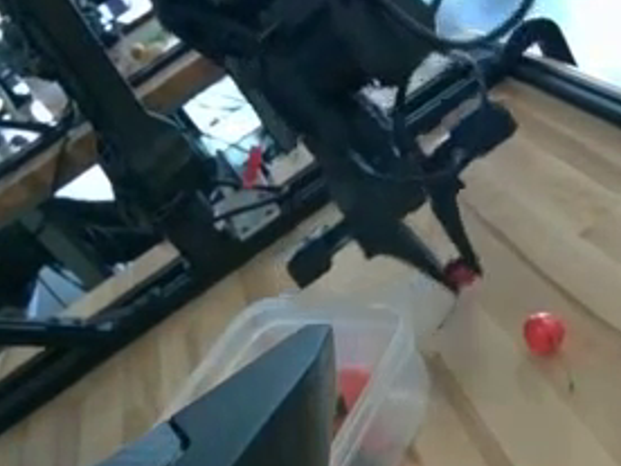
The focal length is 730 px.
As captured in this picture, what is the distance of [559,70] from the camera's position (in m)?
0.68

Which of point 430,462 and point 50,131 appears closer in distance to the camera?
point 430,462

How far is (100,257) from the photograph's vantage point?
1984 mm

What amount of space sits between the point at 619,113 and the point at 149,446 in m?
0.57

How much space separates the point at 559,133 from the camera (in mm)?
615

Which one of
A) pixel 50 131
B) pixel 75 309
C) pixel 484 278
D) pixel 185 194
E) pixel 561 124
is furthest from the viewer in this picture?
pixel 50 131

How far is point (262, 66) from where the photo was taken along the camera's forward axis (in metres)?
0.45

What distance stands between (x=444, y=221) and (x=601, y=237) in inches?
4.46

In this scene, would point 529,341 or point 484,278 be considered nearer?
point 529,341

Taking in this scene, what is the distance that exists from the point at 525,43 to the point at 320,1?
419mm

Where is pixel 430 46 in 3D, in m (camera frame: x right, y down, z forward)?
(0.068, -0.104, 0.406)

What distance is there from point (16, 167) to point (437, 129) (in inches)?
53.54

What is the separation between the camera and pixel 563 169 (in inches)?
22.56

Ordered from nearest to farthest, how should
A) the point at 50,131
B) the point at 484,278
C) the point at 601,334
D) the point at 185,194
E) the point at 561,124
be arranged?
the point at 601,334
the point at 484,278
the point at 561,124
the point at 185,194
the point at 50,131

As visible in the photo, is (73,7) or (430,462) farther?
(73,7)

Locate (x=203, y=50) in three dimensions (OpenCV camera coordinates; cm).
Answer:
(-6.4, -11.3, 47.3)

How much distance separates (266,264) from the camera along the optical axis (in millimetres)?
748

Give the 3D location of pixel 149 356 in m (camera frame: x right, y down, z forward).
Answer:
(-0.149, 0.118, 0.737)

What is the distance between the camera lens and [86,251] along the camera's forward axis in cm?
198.0

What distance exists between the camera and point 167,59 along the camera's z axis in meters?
1.65

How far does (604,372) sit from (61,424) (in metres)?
0.53

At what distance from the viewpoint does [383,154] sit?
43.9 centimetres

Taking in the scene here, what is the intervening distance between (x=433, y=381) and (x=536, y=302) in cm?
8.7
